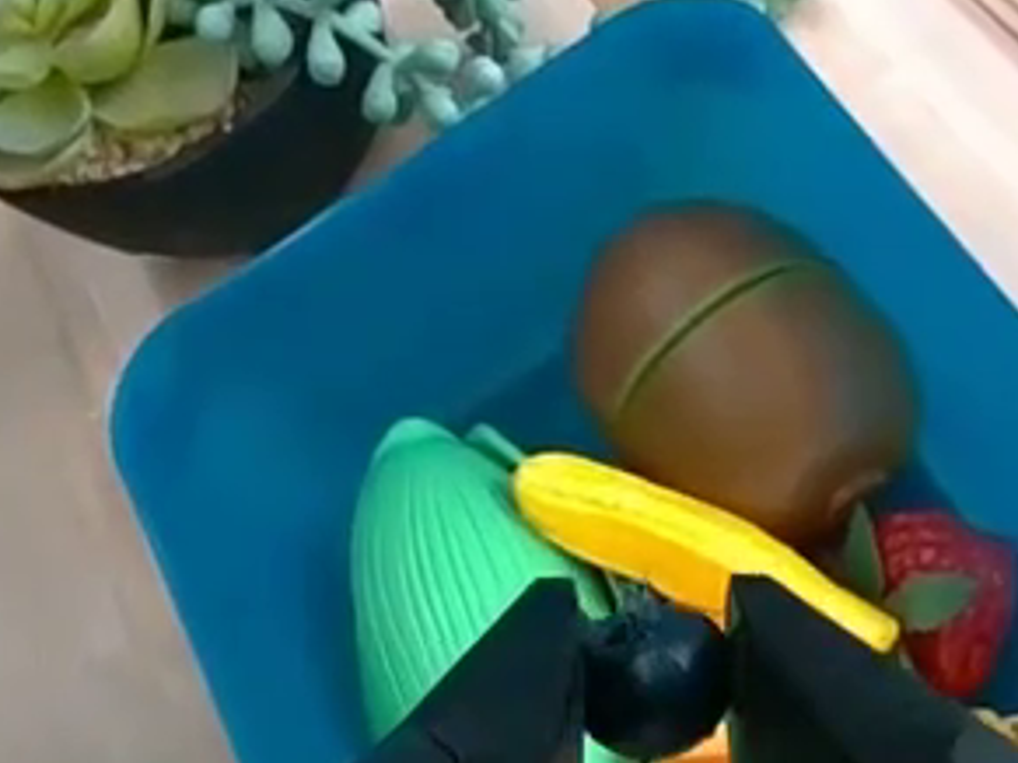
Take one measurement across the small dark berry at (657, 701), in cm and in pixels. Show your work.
True size ~ 1.4 cm
Opposite edges: (657, 600), (657, 757)
Size in pixels = 757 - 600 = 157 px
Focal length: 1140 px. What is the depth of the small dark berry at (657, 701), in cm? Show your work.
Distance = focal length * true size / size in pixels = 1140 * 1.4 / 157 = 10.2 cm
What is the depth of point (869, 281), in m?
0.188
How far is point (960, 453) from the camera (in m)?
0.188
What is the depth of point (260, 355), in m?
0.204
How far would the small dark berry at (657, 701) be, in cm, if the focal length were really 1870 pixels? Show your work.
Distance = focal length * true size / size in pixels = 1870 * 1.4 / 157 = 16.7 cm
